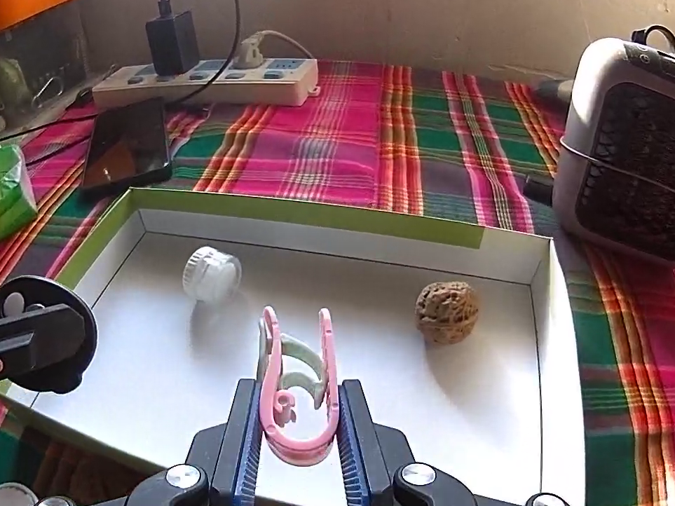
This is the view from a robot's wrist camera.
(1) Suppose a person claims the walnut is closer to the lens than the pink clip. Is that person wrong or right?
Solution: wrong
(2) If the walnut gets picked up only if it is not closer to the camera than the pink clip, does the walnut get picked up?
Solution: yes
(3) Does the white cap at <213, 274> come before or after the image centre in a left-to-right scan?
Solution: before
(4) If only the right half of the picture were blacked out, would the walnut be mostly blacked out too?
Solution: yes
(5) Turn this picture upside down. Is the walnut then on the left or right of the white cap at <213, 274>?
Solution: left
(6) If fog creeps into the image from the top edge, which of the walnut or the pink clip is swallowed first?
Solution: the walnut
